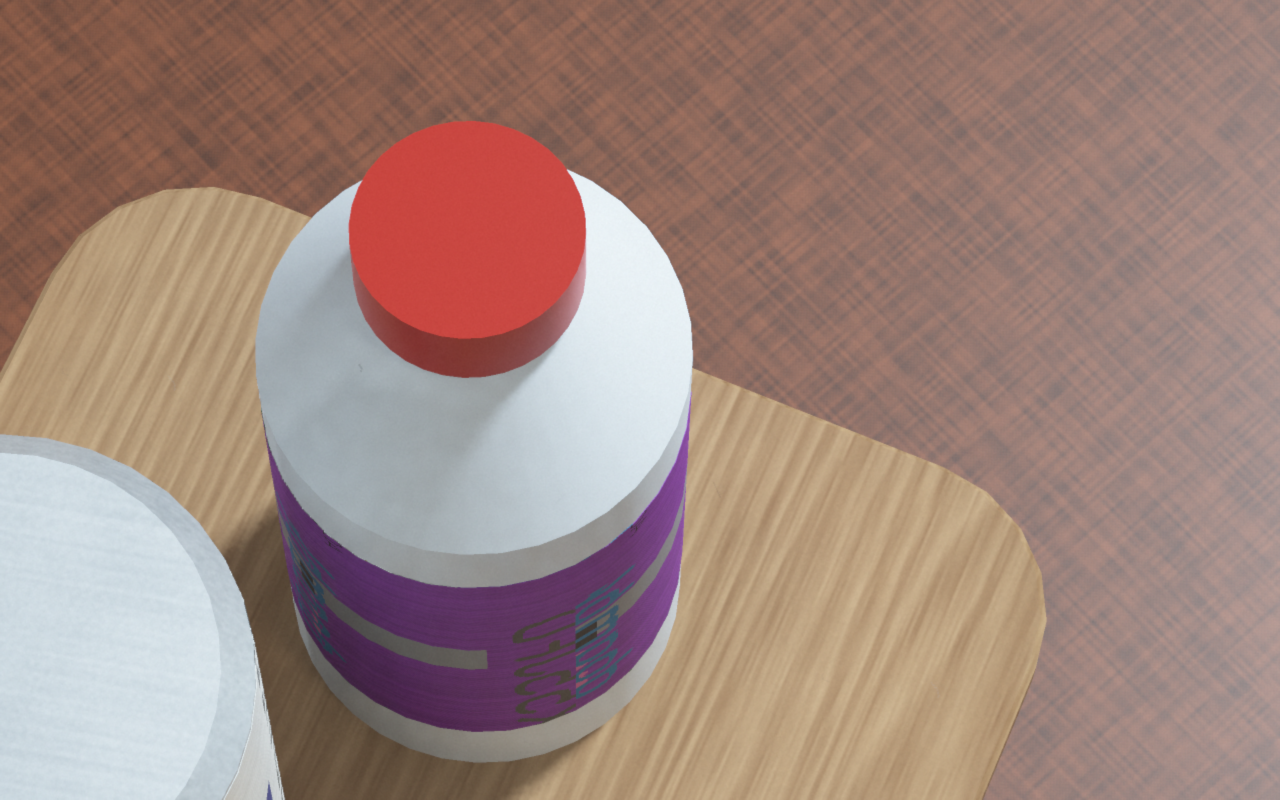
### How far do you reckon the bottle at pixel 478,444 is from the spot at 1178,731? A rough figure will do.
Approximately 29 centimetres.

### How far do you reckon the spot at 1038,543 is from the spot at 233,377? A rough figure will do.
Approximately 21 centimetres.

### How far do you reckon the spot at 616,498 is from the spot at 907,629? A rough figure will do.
Approximately 10 centimetres.

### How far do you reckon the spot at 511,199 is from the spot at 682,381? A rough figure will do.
Approximately 5 centimetres.

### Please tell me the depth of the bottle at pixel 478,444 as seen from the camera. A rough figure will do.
Approximately 62 centimetres.

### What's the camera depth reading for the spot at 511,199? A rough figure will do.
Approximately 61 centimetres.

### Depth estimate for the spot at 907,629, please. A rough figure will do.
Approximately 72 centimetres.

